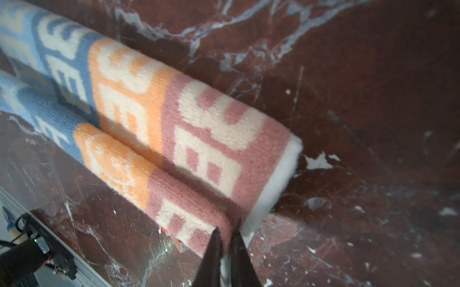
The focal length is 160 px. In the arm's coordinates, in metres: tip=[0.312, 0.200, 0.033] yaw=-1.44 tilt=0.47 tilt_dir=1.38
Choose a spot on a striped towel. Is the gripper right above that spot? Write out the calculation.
Striped towel: at (197, 157)
Where the gripper would land: (237, 209)
Gap right in the picture ≈ -0.017 m
Gap up in the picture ≈ 0.043 m
Picture right, in the arm's axes = (cos(yaw), sin(yaw)) = (cos(-1.44), sin(-1.44)) = (0.130, -0.991)
Picture up, in the arm's axes = (-sin(yaw), cos(yaw)) = (0.991, 0.130)
Move = gap right × picture right + gap up × picture up = -0.017 × (0.130, -0.991) + 0.043 × (0.991, 0.130) = (0.040, 0.022) m
Target = tip + move = (0.312, 0.200) + (0.040, 0.022) = (0.352, 0.222) m
Distance to move = √(0.040² + 0.022²) = 0.046 m
Lined up (within 0.02 m)? 0.046 ≥ 0.02, so no
